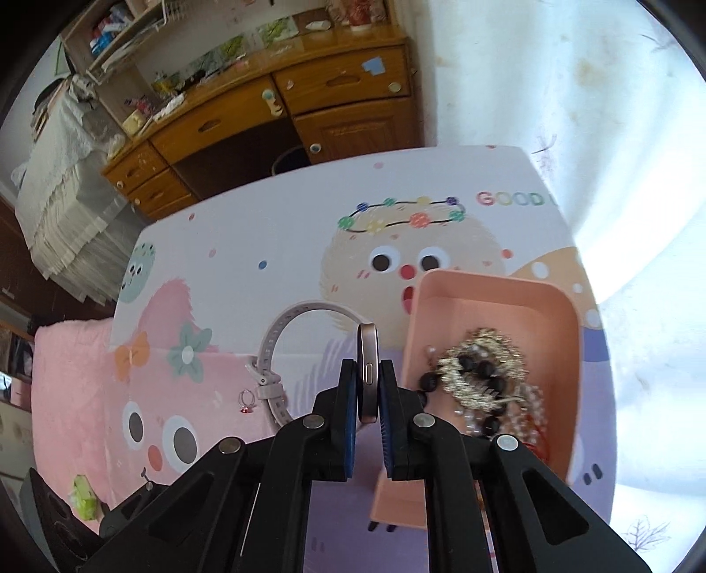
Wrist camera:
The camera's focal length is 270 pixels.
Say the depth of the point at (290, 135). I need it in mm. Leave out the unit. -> 733
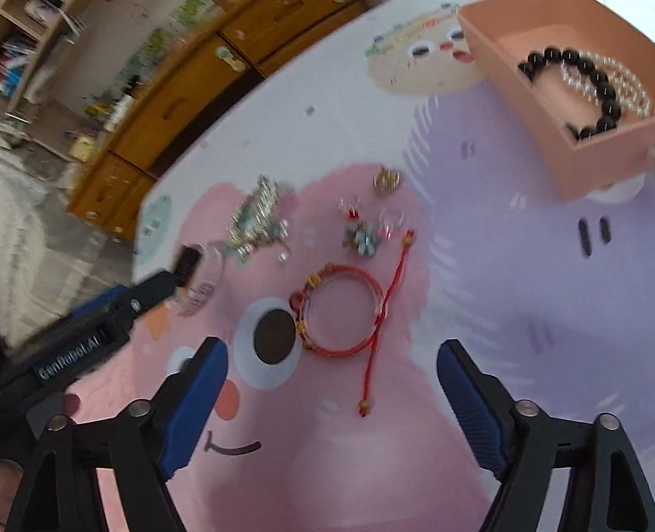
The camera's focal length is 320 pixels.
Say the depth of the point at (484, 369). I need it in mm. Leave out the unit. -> 154
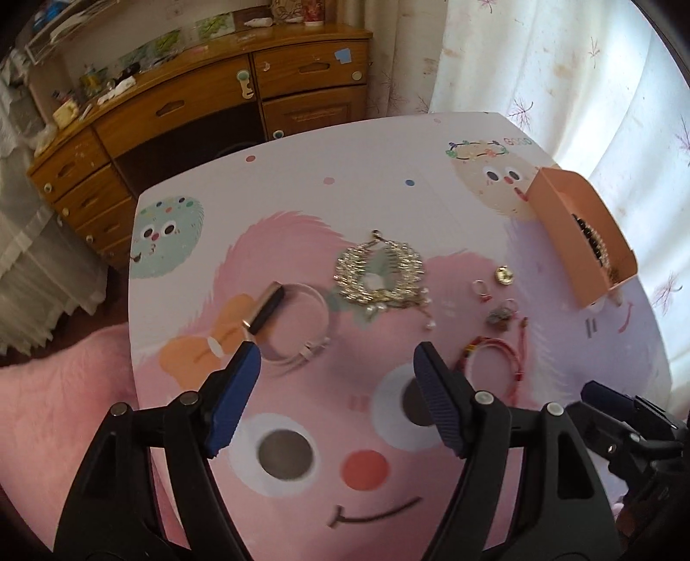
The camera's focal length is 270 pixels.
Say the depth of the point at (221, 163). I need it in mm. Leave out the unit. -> 310
